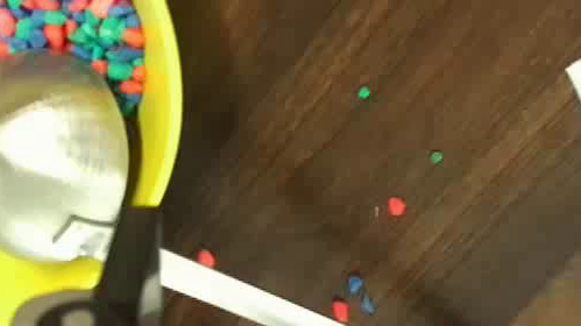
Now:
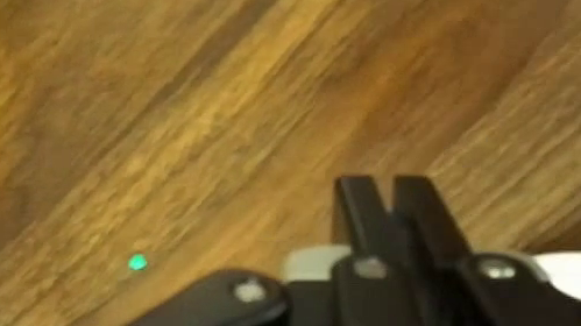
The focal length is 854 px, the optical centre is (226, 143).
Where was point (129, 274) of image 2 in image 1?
[357, 103]
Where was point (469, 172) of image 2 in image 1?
out of view
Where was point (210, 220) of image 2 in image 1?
[417, 47]
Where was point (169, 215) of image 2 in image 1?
[385, 50]
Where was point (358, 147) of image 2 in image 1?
out of view
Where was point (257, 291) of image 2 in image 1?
on the gripper
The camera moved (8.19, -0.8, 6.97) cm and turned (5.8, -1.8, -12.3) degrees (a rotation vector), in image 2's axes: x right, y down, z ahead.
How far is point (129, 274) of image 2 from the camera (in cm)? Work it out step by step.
Match in image 1: (357, 103)
Lens distortion: small
Corrected for the turn = (357, 103) rotated by (-5.8, 1.8, 12.3) degrees = (381, 221)
Parallax in x = 381 - 129 = 252 px
Pixels from centre = 381 - 226 = 155 px
Depth = (focal length * move right - pixels from centre * move ahead) / parallax = (854 * 8.19 - 155 * 6.97) / 252 = (6994.26 - 1080.35) / 252 = 5913.91 / 252 = 23.5 cm
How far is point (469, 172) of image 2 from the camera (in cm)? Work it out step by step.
Match in image 1: out of view, so can't triangulate
Depth: about 21.0 cm
